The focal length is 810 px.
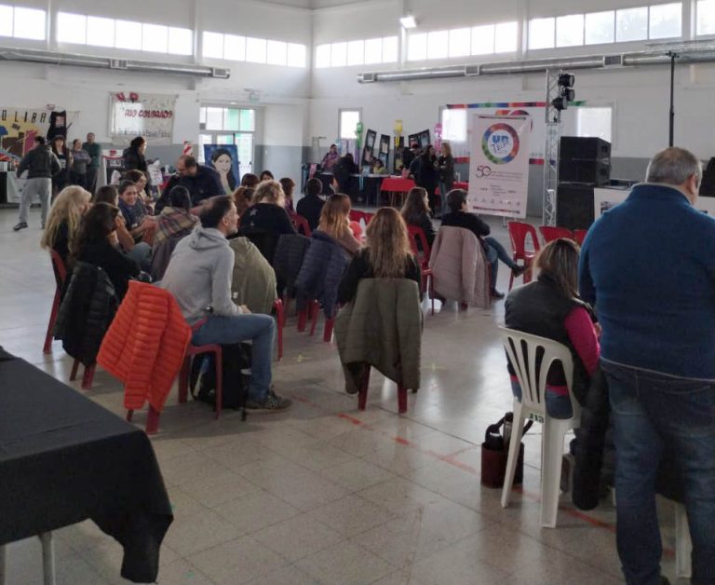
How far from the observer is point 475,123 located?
11406 millimetres

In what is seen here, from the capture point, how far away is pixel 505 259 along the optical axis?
7340mm

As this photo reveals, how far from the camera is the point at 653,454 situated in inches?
96.2

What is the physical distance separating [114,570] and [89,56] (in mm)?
15839

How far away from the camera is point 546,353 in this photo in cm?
309

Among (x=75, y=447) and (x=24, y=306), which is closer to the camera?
(x=75, y=447)

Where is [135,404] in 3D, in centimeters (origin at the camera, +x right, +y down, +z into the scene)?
(-109, 55, 401)

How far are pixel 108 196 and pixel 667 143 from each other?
37.1 feet

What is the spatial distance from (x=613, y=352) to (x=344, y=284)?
2170mm

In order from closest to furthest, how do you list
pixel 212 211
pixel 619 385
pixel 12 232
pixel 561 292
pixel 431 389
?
pixel 619 385 < pixel 561 292 < pixel 212 211 < pixel 431 389 < pixel 12 232

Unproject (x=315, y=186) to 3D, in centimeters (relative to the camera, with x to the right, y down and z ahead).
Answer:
(-39, -97, 750)

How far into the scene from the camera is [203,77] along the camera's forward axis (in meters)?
18.8

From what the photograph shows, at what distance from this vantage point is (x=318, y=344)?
595 centimetres

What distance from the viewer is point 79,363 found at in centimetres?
514

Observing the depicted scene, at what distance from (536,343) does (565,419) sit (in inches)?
12.8

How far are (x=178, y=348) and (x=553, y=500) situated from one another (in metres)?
1.88

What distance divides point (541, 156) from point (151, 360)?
1327cm

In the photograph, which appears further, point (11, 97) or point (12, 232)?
point (11, 97)

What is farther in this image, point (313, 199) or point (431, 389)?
point (313, 199)

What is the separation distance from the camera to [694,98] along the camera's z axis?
45.2ft

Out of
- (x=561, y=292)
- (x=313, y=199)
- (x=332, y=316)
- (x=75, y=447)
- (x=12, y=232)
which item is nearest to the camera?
(x=75, y=447)

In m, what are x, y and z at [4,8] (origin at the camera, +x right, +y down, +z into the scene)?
(-6.93, -5.56, 15.95)

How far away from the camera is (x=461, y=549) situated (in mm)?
2951
